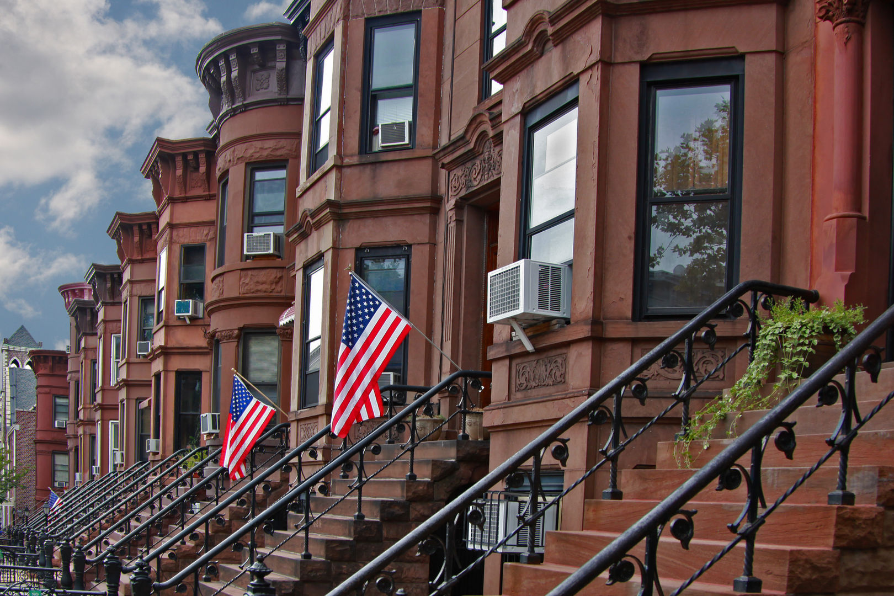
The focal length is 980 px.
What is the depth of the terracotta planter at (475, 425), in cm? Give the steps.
Edges: (476, 411), (476, 440)
Real size ≈ 30.6 cm
Apparent size = 440 - 411 = 29 px
Depth = focal length × real size / apparent size = 980 × 30.6 / 29 = 1034.1 cm
